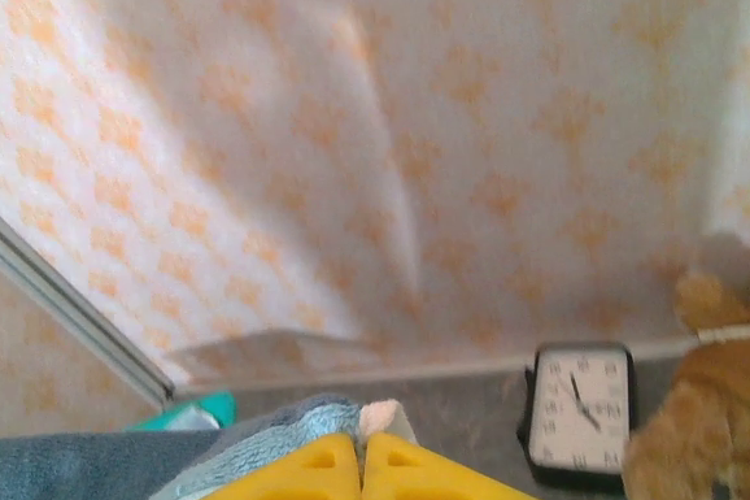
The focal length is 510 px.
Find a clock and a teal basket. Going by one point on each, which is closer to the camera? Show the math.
Clock: at (581, 414), depth ≈ 49.9 cm
Teal basket: at (216, 412), depth ≈ 62.1 cm
Comparison: 49.9 < 62.1
Closer to the camera: clock
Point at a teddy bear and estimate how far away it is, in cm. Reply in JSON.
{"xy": [709, 435], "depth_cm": 38.1}
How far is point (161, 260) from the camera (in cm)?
66.8
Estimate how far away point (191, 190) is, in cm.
57.3
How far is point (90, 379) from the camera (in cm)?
78.5
